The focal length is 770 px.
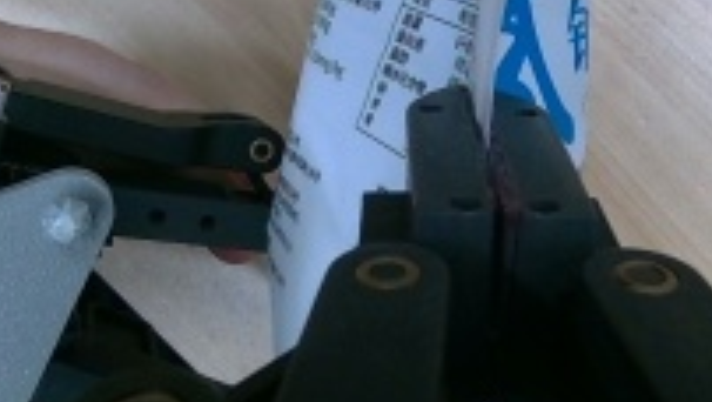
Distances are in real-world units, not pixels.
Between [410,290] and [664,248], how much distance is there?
0.215m

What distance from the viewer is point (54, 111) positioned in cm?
14.4

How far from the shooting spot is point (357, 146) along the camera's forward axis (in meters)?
0.149

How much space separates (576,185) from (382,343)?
0.034m

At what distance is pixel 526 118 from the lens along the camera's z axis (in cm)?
11.0

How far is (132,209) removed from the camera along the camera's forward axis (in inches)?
6.03

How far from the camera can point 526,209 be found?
0.263 ft

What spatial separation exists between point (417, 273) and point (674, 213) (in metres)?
0.212

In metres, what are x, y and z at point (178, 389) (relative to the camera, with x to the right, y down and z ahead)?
(-0.014, 0.015, 0.063)

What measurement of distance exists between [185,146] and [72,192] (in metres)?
0.048

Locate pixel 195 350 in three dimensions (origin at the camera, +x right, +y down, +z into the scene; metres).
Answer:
(-0.056, 0.052, 0.280)

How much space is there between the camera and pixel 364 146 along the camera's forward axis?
0.148 m

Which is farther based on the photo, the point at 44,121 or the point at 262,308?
the point at 262,308

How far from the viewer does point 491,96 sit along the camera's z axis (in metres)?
0.118

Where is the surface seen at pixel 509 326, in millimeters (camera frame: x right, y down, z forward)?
(17, 13, 84)

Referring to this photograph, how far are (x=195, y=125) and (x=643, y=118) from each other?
16.4 cm

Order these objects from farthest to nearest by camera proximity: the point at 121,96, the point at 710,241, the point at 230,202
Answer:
the point at 710,241 > the point at 121,96 > the point at 230,202

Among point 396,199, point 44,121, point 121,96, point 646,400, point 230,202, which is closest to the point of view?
point 646,400

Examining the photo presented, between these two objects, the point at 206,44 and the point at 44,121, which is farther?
the point at 206,44

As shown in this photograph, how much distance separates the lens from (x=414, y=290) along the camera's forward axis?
72 mm

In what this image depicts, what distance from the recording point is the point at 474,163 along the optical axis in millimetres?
91

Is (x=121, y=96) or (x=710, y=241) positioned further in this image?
(x=710, y=241)

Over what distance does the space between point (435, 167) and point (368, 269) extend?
0.019 meters
